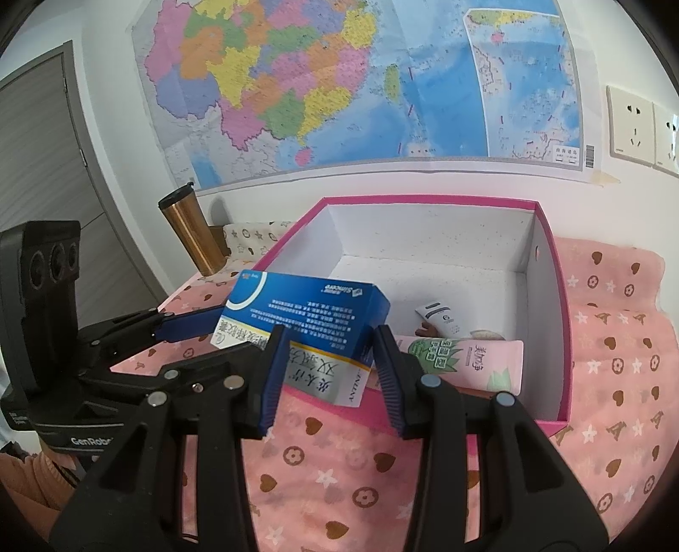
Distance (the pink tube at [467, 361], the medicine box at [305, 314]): 5 inches.
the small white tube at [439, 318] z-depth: 10 inches.
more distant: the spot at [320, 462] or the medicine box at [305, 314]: The spot at [320, 462].
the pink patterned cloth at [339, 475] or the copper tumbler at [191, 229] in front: The pink patterned cloth.
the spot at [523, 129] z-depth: 8 inches.
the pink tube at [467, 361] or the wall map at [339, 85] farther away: The wall map.
